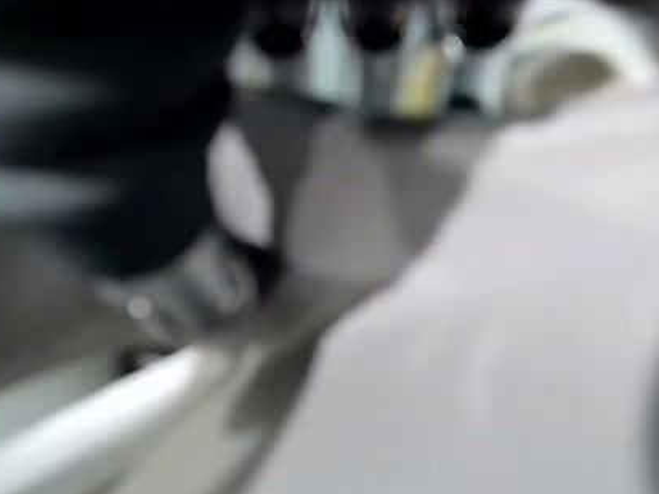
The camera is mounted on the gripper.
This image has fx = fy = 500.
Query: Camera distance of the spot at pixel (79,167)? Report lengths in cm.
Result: about 6.8 cm
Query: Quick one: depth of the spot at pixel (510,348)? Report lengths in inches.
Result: about 4.3 in
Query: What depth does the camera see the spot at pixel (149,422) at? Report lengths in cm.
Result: about 12.3 cm
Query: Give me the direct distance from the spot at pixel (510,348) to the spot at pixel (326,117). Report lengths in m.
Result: about 0.076 m
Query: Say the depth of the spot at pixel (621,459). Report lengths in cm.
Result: about 10.3 cm
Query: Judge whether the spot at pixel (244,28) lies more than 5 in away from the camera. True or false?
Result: false
